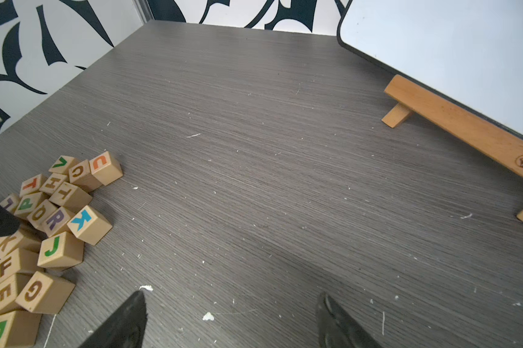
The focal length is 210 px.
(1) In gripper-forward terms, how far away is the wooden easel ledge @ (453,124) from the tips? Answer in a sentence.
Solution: Counting only the direction the gripper points, the wooden easel ledge @ (453,124) is ahead of the jaw tips by 5.8in.
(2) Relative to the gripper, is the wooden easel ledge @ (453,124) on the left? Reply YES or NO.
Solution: NO
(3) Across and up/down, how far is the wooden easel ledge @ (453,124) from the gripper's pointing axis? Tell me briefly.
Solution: Go 8.4in right and 1.9in up.
